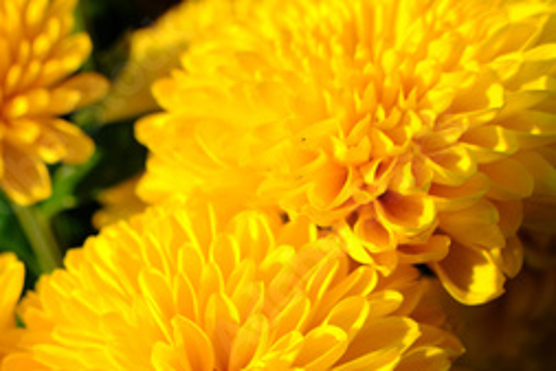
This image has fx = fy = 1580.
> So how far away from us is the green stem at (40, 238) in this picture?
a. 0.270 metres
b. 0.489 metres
a. 0.270 metres
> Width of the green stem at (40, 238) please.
0.004 metres
